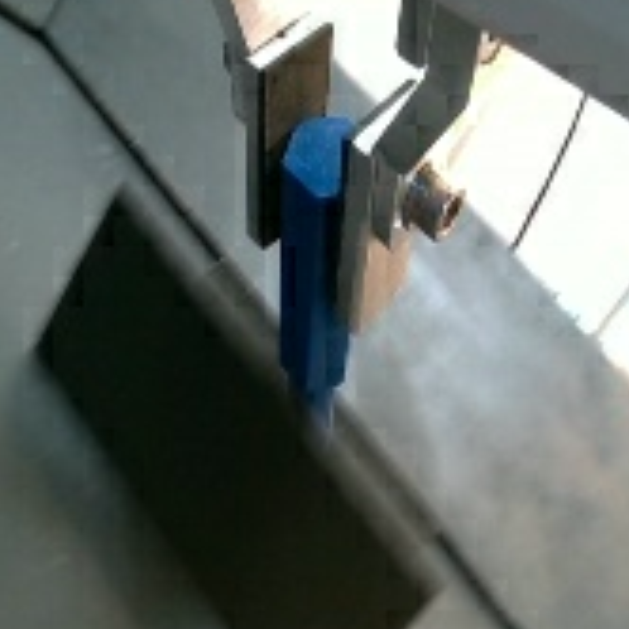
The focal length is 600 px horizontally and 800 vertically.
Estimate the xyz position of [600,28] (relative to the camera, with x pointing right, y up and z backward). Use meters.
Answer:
(0.030, 0.023, -0.066)

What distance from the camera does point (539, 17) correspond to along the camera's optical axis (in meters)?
0.069

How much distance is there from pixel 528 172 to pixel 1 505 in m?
2.314

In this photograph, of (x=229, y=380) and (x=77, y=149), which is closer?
(x=229, y=380)

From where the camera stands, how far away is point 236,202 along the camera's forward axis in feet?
1.439

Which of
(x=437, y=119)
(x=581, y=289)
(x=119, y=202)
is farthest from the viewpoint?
(x=581, y=289)

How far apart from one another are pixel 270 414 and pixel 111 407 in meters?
0.049

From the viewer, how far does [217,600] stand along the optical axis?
0.512 ft

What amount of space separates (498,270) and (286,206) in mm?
356

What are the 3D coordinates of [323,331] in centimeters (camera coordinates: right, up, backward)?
(0.2, -0.4, -15.6)

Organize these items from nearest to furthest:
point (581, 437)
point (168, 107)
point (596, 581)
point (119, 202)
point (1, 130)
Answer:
point (119, 202), point (1, 130), point (596, 581), point (581, 437), point (168, 107)

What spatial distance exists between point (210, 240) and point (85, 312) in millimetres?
255

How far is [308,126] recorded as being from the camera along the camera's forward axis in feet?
0.471

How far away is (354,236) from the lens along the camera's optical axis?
4.95 inches

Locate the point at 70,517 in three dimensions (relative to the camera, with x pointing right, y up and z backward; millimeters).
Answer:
(-59, -37, -139)

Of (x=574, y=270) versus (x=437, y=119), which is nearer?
(x=437, y=119)

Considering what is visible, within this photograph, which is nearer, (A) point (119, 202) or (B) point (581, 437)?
(A) point (119, 202)

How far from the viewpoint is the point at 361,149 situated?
0.381 ft

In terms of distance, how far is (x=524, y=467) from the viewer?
1.303 feet

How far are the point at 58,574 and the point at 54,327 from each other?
66 mm

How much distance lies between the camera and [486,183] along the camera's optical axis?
2.230 metres

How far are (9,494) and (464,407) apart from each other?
326mm

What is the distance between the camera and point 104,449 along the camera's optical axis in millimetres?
167
